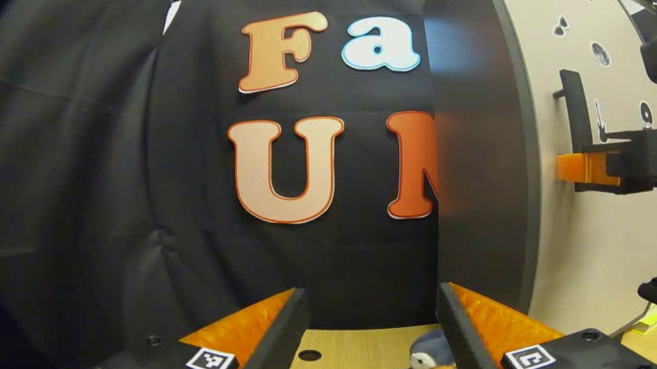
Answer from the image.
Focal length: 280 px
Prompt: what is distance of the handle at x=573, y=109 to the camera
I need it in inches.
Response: 7.5 inches, roughly.

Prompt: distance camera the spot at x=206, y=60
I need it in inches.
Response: About 30.2 inches.

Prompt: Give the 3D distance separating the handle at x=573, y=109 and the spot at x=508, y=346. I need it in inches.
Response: Best guess: 10.6 inches.

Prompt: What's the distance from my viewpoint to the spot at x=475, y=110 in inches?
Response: Approximately 13.9 inches.

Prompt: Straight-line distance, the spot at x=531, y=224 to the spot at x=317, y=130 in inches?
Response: About 22.9 inches, straight-line.

